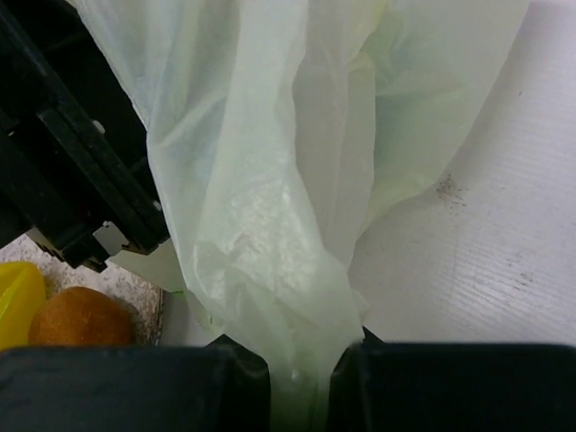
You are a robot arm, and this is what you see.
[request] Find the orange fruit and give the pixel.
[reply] (78, 319)
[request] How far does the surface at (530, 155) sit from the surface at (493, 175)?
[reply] 20 mm
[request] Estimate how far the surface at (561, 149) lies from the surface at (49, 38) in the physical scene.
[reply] 224 mm
